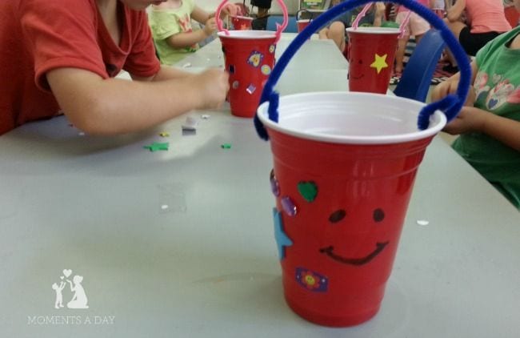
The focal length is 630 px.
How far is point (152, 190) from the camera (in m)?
0.493
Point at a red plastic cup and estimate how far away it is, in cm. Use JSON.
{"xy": [342, 196], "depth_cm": 32.0}
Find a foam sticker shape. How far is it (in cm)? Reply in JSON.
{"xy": [280, 235], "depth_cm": 35.1}
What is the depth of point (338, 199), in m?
0.321
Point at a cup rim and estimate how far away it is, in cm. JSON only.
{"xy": [354, 139], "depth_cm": 29.7}
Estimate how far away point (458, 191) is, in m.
0.491
